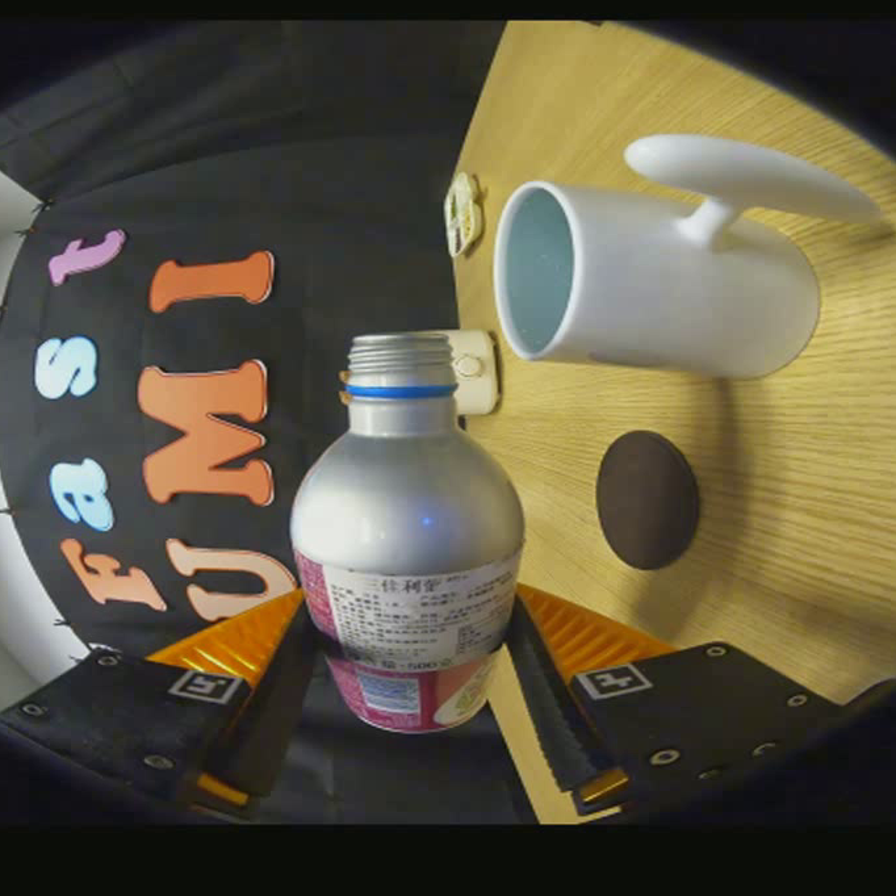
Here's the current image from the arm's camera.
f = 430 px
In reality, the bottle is 6.1 cm wide.
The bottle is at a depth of 9.4 cm.
